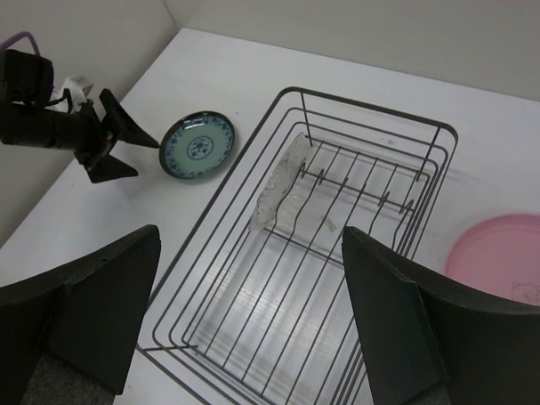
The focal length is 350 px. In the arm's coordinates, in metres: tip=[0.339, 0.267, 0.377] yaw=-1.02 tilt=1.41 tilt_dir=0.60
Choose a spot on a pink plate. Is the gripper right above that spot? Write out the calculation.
Pink plate: pixel (500, 254)
Spot straight below the gripper: (335, 340)
Offset right in the image ≈ 0.217 m
Offset up in the image ≈ 0.095 m
Image right, in the arm's axes = (cos(yaw), sin(yaw)) = (cos(-1.02), sin(-1.02)) = (0.523, -0.852)
Image up, in the arm's axes = (-sin(yaw), cos(yaw)) = (0.852, 0.523)
Move = offset right × image right + offset up × image up = 0.217 × (0.523, -0.852) + 0.095 × (0.852, 0.523) = (0.194, -0.135) m
Target = tip + move = (0.339, 0.267) + (0.194, -0.135) = (0.533, 0.132) m
Distance to move = √(0.194² + (-0.135)²) = 0.236 m
Lined up (within 0.02 m)? 0.236 ≥ 0.02, so no
